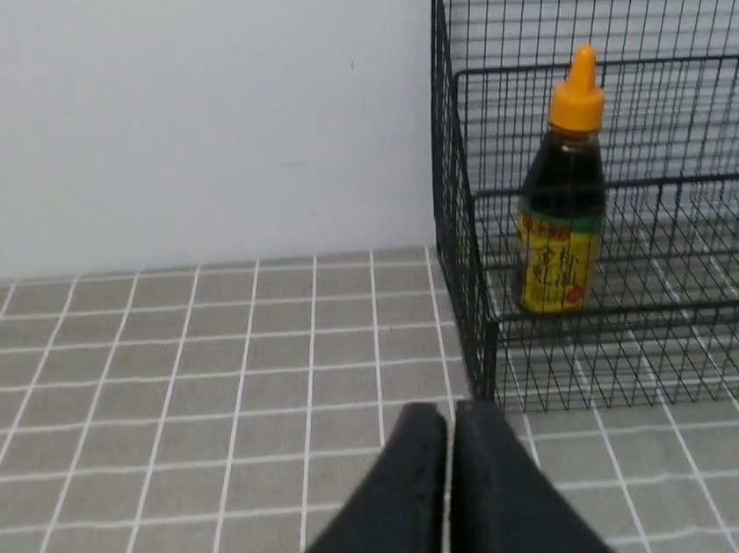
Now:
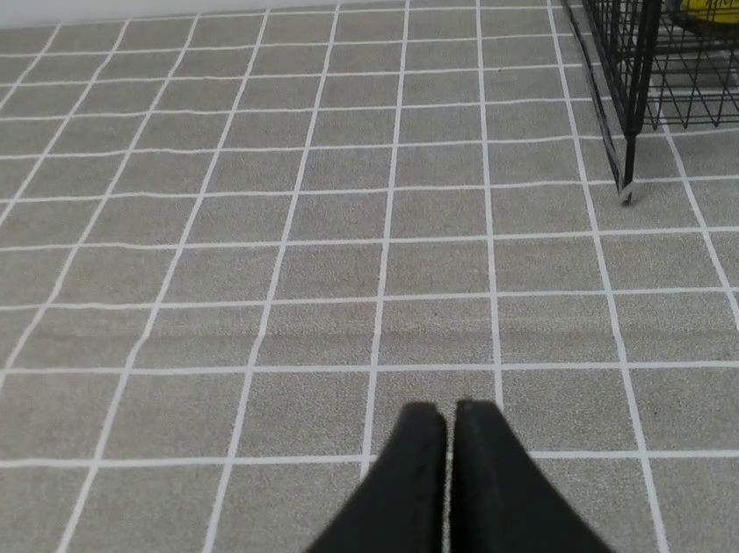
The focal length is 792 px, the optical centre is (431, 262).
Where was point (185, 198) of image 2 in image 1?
[137, 472]
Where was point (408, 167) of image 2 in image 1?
[320, 430]
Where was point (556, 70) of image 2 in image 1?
[434, 329]
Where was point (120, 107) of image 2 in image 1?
[76, 376]
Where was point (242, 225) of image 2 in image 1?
[186, 497]
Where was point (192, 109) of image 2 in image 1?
[138, 376]
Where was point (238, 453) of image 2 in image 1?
out of view
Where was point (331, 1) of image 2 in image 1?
[251, 257]
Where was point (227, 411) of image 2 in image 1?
out of view
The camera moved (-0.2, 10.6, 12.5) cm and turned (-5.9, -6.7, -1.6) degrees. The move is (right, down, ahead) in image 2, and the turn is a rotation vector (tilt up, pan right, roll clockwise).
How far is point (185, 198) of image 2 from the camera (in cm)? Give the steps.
In image 1: (137, 472)
Lens distortion: small
Without the rotation = (137, 472) rotated by (5.9, 6.7, 1.6) degrees = (239, 374)
Disparity in y = 374 - 198 = 176 px
Pixels from centre = 374 - 262 = 112 px
Depth = (focal length × move down - pixels from centre × move ahead) / disparity = (792 × 10.6 - 112 × 12.5) / 176 = (8395.2 - 1400) / 176 = 6995.2 / 176 = 39.7 cm
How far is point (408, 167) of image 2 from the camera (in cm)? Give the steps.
In image 1: (320, 430)
Lens distortion: small
Without the rotation = (320, 430) rotated by (5.9, 6.7, 1.6) degrees = (411, 343)
Disparity in y = 343 - 167 = 176 px
Pixels from centre = 343 - 262 = 81 px
Depth = (focal length × move down - pixels from centre × move ahead) / disparity = (792 × 10.6 - 81 × 12.5) / 176 = (8395.2 - 1012.5) / 176 = 7382.7 / 176 = 41.9 cm
